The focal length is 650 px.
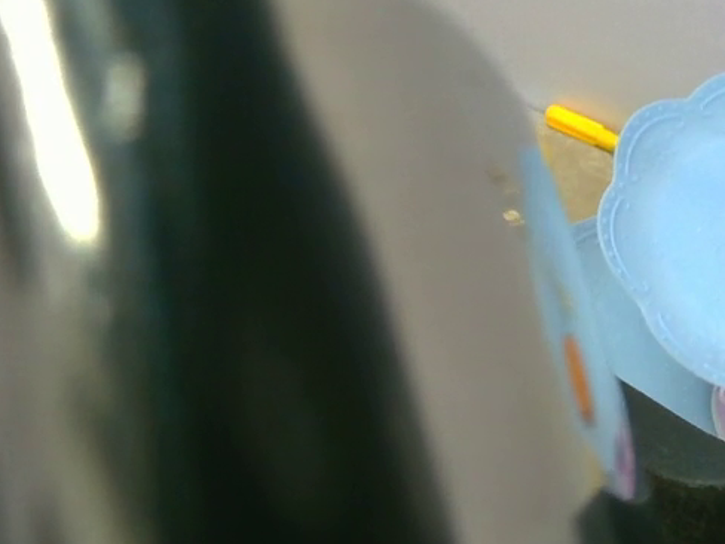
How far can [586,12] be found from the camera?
48.0 cm

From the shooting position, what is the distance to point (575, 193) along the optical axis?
506 millimetres

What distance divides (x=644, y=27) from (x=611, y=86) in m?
0.066

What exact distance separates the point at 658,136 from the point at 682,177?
21mm

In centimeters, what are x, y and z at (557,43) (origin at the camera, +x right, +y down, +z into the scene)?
(16.4, -19.2, 52.1)

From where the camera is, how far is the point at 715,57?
0.429 m

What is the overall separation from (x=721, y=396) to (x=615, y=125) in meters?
0.329

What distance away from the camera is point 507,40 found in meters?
0.558

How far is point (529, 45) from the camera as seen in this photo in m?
0.545

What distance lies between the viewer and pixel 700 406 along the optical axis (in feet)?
0.955

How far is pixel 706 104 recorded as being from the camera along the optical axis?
0.260 metres

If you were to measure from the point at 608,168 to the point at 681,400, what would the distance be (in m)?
0.269

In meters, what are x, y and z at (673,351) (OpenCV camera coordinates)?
(0.107, 0.028, 0.209)

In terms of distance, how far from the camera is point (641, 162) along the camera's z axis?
0.827ft

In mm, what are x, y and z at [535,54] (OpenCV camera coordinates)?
(151, -190, 545)

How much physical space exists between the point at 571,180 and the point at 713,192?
0.900ft

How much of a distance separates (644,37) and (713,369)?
0.345 metres

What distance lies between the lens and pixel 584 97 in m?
0.542
